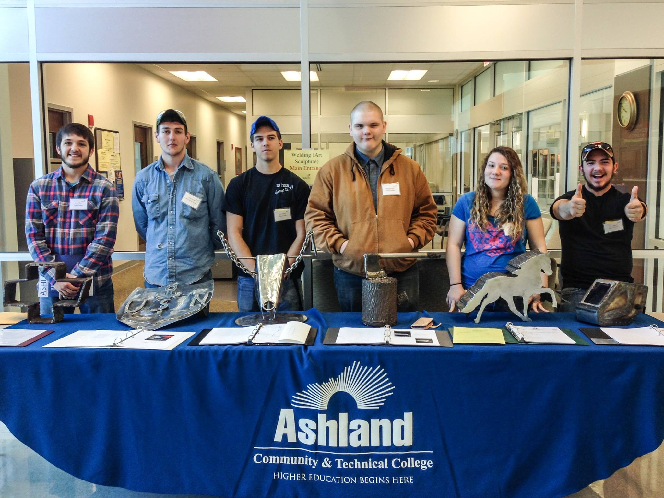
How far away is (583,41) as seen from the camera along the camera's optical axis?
3189 mm

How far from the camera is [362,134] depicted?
2.38m

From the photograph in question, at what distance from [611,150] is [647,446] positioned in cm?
134

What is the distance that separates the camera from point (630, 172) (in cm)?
346

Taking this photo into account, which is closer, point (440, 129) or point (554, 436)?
point (554, 436)

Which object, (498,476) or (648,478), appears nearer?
(498,476)

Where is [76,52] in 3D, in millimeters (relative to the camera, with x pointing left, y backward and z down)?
(1607, -3197, -1240)

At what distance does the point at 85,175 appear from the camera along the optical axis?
262cm

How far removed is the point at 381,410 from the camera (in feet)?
6.00

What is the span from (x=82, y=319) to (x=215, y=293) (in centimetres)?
105

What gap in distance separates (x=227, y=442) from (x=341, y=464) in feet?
1.38

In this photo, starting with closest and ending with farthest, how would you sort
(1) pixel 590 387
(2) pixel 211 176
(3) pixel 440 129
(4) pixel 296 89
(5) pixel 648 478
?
(1) pixel 590 387 < (5) pixel 648 478 < (2) pixel 211 176 < (4) pixel 296 89 < (3) pixel 440 129

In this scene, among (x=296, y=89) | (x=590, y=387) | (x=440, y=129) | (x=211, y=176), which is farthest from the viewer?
(x=440, y=129)

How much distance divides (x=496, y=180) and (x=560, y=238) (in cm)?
71

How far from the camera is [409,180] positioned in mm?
2523

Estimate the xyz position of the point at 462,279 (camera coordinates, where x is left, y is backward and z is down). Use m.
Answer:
(-0.64, -2.47, 0.15)

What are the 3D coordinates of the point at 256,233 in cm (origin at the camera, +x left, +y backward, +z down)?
(40, -271, -8)

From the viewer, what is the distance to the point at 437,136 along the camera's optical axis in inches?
161

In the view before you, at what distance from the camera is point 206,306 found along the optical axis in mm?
2258

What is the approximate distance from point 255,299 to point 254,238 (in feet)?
1.08

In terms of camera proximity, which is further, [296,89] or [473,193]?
[296,89]

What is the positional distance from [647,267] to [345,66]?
96.6 inches

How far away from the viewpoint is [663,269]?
3.43m
